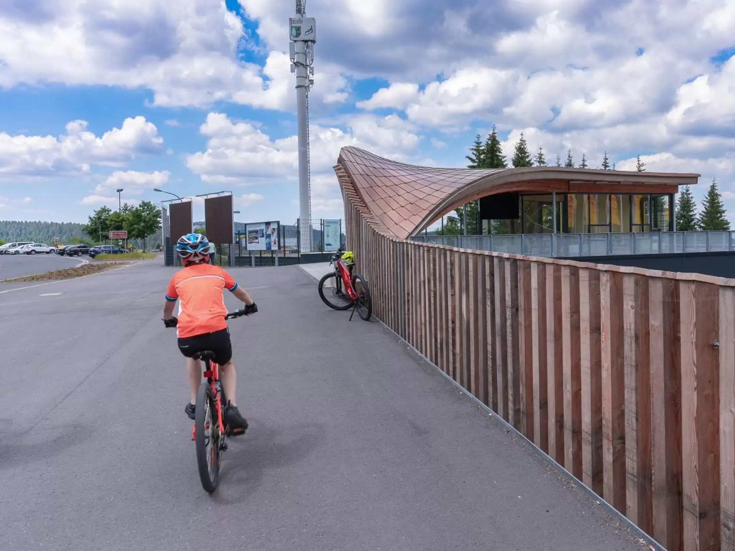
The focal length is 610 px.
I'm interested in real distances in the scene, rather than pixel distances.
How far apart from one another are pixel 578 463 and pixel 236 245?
120 ft

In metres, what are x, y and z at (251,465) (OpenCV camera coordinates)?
(-0.84, 1.38, 4.40)

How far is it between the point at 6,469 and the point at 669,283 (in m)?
4.52

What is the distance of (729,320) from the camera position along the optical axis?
2.62 meters

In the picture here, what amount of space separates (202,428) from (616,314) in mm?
2554

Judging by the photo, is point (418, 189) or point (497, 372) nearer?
point (497, 372)

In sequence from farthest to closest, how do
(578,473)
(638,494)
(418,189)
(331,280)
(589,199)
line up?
(589,199)
(418,189)
(331,280)
(578,473)
(638,494)

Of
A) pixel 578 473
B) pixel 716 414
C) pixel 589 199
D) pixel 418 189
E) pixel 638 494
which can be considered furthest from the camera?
pixel 589 199

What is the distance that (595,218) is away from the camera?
126ft

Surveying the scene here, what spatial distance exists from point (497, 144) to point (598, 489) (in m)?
64.4

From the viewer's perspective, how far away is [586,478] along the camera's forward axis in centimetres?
384

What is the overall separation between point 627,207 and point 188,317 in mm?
39145

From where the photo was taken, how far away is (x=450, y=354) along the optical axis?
6720 mm

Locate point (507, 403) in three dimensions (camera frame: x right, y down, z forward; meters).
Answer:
(1.18, 1.08, 5.13)

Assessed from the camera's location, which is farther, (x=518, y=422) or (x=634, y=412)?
(x=518, y=422)

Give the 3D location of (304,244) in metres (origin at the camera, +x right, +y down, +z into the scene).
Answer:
(-3.78, -1.86, 36.32)

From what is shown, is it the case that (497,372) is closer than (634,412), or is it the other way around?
(634,412)

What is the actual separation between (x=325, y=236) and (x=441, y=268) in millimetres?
30284

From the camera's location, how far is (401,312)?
9330 millimetres

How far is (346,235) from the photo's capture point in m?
18.3

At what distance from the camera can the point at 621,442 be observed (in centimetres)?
348

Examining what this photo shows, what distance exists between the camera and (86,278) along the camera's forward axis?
2520 cm

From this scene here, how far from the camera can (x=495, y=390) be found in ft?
17.7
